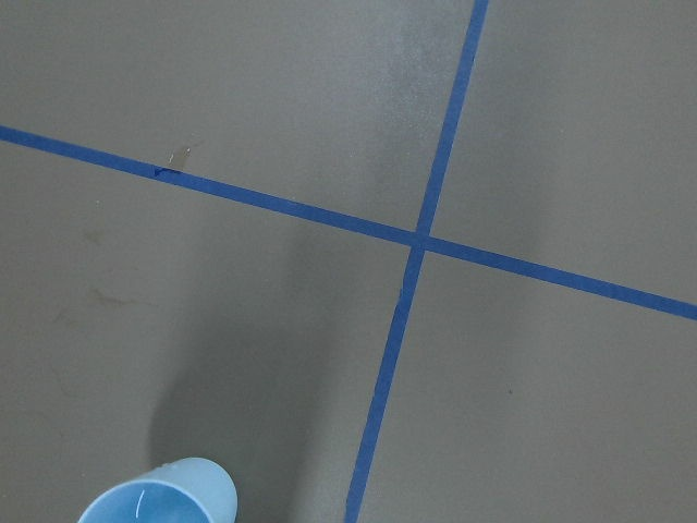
<question>how far is the spot at pixel (677, 179) from the spot at pixel (52, 190) in real life
Answer in cm.</question>
<answer>approx. 44.9 cm</answer>
<question>How far off is the spot at pixel (187, 359) from whoever took this picture (cm)?</question>
<answer>approx. 34.5 cm</answer>
<question>How far away does the spot at pixel (479, 104) sit from the point where this was shot (cm)?</question>
<answer>approx. 36.8 cm</answer>
<question>What is the depth value of the spot at pixel (264, 471) (cm)?</question>
<answer>approx. 33.7 cm</answer>
<question>Find the distance between the spot at pixel (677, 179) and the camera. Answer in cm.</question>
<answer>approx. 36.2 cm</answer>
<question>Please estimate how far the spot at pixel (479, 104) lies from the spot at pixel (119, 451). Answer in cm.</question>
<answer>approx. 35.0 cm</answer>
